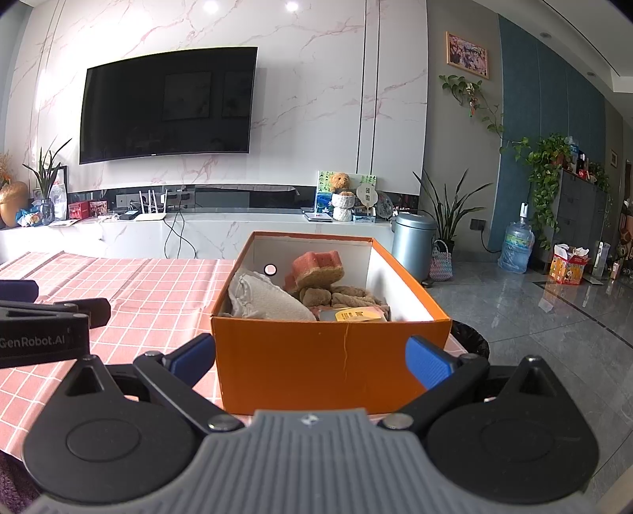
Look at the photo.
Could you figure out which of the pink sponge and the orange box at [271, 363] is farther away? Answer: The pink sponge
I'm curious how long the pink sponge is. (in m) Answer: 0.078 m
